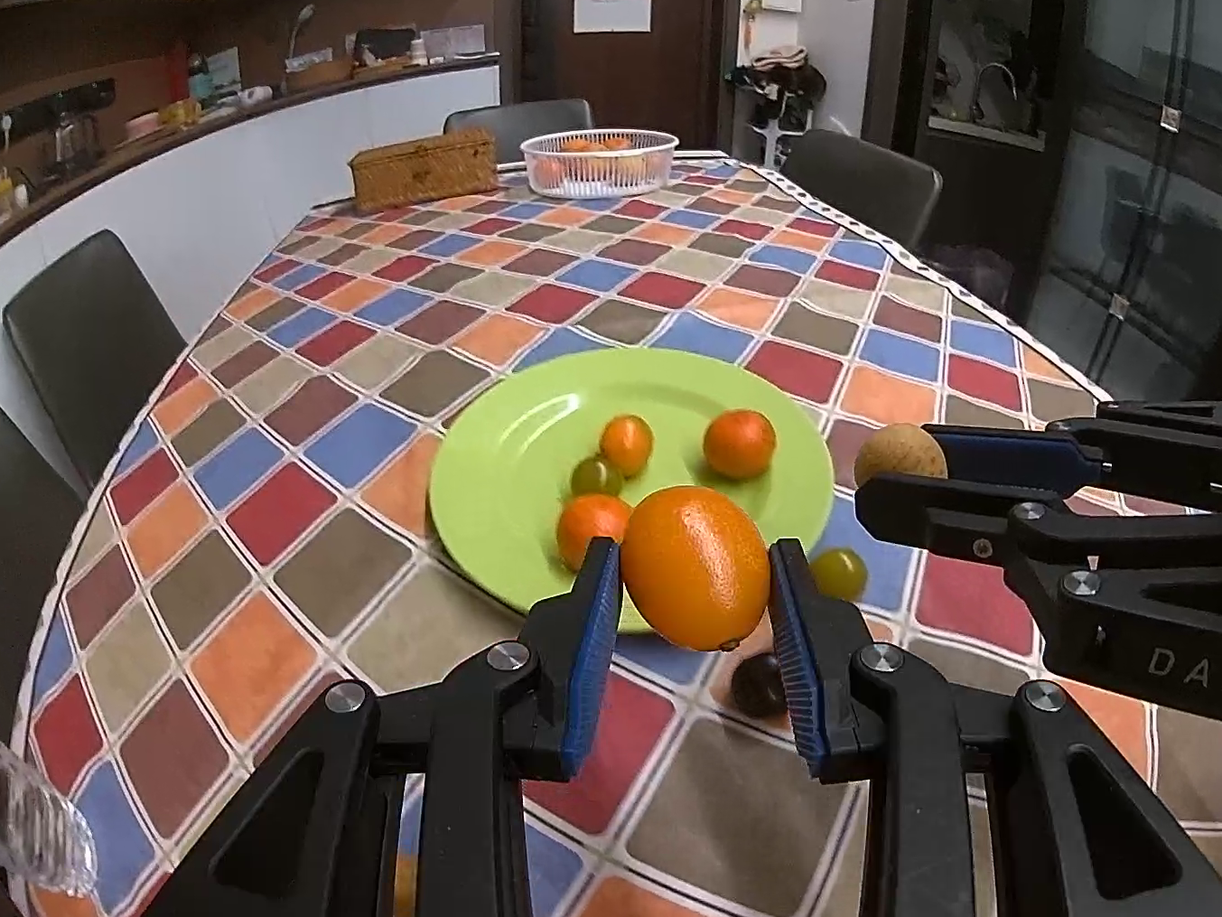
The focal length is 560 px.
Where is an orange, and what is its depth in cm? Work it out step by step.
Location: (692, 555)
Endpoints: (620, 567), (769, 567)
Size in pixels = 769 - 620 = 149 px
Physical size ≈ 3.1 cm
Depth = focal length * physical size / size in pixels = 560 * 3.1 / 149 = 11.7 cm
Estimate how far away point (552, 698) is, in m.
0.07
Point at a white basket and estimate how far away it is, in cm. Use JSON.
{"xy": [627, 172], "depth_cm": 79.4}
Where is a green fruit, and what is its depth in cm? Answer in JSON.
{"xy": [837, 571], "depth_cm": 24.0}
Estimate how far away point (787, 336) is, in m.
0.46
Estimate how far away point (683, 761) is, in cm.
18.6
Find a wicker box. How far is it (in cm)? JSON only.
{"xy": [456, 163], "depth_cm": 79.2}
